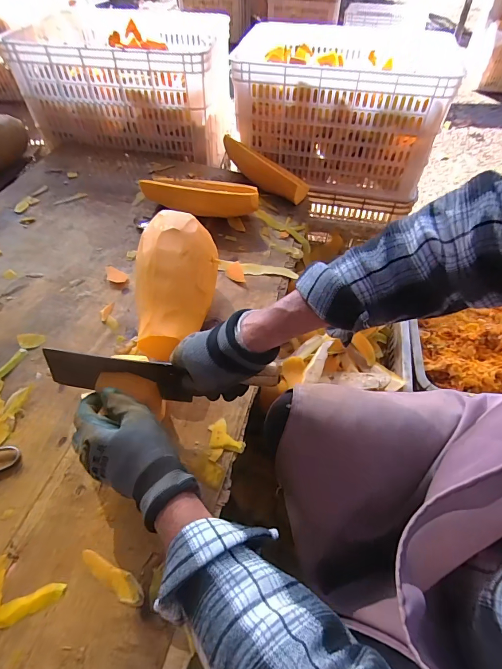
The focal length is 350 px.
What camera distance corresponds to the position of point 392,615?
1.094ft

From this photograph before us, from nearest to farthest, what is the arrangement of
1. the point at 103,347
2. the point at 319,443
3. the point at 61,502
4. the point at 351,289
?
the point at 351,289, the point at 319,443, the point at 61,502, the point at 103,347

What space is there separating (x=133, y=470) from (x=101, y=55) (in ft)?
3.05

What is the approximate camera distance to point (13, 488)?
1.363 ft

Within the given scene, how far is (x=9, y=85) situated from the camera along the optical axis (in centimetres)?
113.4

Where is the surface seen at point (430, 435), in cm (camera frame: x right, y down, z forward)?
(19.9, 11.2, 38.8)

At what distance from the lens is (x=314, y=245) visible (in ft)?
2.94

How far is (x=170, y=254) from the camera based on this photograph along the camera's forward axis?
507 mm

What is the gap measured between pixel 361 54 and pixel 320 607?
139.3cm

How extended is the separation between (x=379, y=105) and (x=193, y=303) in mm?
648

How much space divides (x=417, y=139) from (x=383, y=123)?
92mm

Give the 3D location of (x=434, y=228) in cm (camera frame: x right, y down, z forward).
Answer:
(14.3, -8.3, 27.6)

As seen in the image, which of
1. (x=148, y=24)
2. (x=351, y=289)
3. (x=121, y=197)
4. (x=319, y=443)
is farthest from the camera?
(x=148, y=24)

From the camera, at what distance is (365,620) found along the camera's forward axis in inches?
13.54

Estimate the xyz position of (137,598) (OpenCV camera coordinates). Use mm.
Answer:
(-117, 271, 353)

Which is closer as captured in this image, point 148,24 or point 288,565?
point 288,565

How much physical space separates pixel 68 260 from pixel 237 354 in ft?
1.67

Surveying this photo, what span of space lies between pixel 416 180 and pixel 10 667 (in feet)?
3.62

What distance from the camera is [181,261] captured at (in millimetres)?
514

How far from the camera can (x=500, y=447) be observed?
21.1 centimetres

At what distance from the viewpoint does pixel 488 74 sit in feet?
6.57

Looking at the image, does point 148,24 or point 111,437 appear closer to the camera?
point 111,437

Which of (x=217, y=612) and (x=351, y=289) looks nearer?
(x=217, y=612)
